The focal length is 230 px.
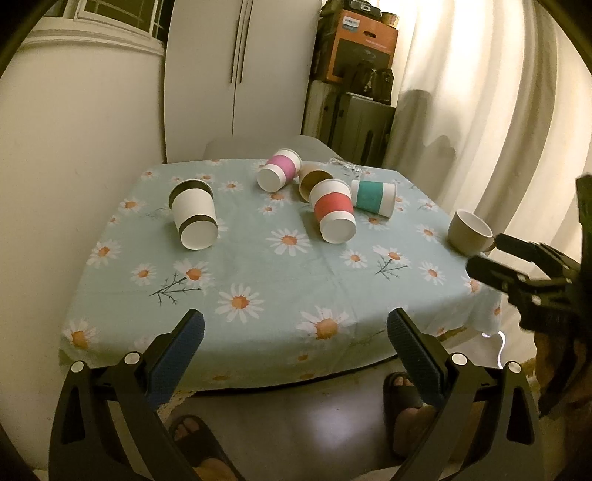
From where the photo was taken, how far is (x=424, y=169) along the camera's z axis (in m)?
1.010

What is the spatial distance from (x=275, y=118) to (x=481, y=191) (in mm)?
1365

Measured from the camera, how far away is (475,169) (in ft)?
2.421

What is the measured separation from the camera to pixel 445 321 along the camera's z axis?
34.9 centimetres

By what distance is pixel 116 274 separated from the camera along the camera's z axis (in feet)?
0.796

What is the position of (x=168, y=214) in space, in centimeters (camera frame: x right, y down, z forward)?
(-22.9, -6.0, 35.8)

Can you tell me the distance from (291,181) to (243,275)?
0.987ft

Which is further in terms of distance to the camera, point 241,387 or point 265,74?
point 265,74

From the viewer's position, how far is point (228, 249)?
315 millimetres

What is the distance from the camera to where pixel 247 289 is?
27.0 cm

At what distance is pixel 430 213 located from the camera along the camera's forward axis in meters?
0.506

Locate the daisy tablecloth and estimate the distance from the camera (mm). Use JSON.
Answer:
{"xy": [258, 266], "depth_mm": 299}

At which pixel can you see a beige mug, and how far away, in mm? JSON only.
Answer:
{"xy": [471, 232], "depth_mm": 352}

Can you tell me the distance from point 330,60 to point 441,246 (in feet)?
4.150

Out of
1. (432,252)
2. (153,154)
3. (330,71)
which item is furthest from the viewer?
(153,154)

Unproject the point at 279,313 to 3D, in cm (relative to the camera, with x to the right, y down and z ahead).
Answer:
(-2.1, 7.3, 24.9)

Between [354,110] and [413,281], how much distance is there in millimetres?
1092

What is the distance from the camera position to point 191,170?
502 mm

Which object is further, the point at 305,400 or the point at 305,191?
the point at 305,400
